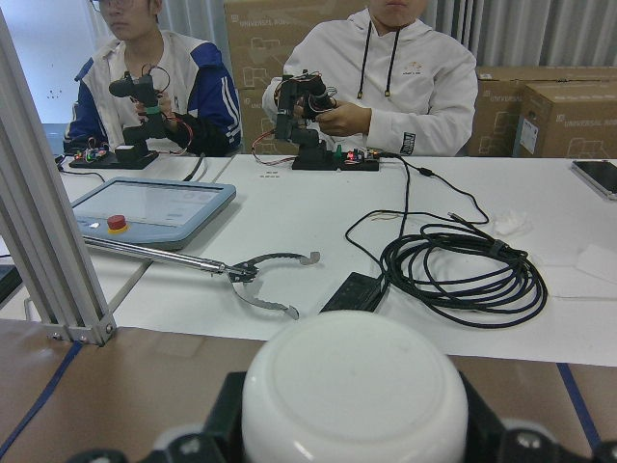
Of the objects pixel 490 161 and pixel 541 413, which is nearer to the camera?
pixel 541 413

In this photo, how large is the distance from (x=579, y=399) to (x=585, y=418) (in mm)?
17

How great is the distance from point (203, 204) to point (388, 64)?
708 mm

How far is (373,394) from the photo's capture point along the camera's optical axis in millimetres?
111

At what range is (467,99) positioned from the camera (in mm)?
1265

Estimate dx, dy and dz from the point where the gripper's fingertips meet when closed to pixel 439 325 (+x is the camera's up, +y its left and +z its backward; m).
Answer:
(-0.063, -0.153, -0.415)

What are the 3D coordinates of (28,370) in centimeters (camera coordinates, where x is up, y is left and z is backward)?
(-13.8, 27.9, -44.2)

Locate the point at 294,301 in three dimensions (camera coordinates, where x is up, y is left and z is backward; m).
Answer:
(-0.098, 0.023, -0.629)

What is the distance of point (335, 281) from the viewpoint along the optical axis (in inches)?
26.14

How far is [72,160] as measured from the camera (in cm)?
110.2

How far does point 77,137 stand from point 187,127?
0.51 m

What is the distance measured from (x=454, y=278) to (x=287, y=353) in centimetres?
56.9

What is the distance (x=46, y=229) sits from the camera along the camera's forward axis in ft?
1.28

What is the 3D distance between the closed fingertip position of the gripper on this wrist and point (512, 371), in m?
0.31

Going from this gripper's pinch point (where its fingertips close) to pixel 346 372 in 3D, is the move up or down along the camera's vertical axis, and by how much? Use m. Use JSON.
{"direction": "up", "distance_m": 0.021}

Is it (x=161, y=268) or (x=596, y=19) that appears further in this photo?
(x=596, y=19)

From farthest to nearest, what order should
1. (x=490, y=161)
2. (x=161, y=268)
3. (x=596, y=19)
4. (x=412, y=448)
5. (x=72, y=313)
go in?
(x=596, y=19)
(x=490, y=161)
(x=161, y=268)
(x=72, y=313)
(x=412, y=448)

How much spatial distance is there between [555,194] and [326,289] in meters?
0.51

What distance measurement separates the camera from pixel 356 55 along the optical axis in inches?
49.31

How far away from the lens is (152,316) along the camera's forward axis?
61.7 centimetres

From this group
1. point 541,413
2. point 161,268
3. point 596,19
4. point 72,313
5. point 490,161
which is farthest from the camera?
point 596,19

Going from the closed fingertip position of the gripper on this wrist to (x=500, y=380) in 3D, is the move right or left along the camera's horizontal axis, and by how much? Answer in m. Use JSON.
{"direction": "right", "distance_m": 0.160}

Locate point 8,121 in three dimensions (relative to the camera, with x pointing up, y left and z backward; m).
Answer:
(0.084, 0.231, -0.340)

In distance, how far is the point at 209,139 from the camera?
4.341 ft

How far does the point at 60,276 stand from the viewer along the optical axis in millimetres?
421

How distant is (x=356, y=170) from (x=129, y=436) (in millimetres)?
742

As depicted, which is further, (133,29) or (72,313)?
(133,29)
